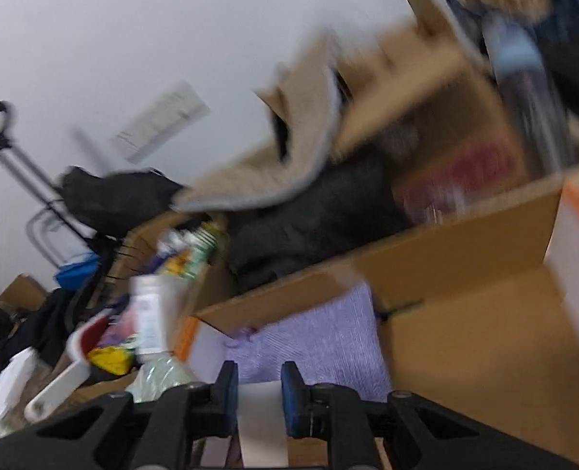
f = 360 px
A straight line from the surface at [29, 278] to the purple cloth located at [306, 338] would be 130.2 centimetres long.
From the viewpoint of this photo, the surface at [46, 349] is 65.5 centimetres away.
The distance from the camera to the surface at [460, 36] is 33.2 centimetres.
In this image, the depth of the surface at [29, 278] is roughly 109.9 centimetres.
Comparing the purple cloth located at [306, 338] and the surface at [395, 65], the smaller distance from the camera belongs to the purple cloth located at [306, 338].
Between the surface at [327, 211] and the surface at [445, 148], the lens is nearest to the surface at [327, 211].
Looking through the camera, the surface at [299, 186] is about 33.3 centimetres away.
The 3D distance between the surface at [395, 65] and the surface at [46, 349] comes to 92.6 centimetres.
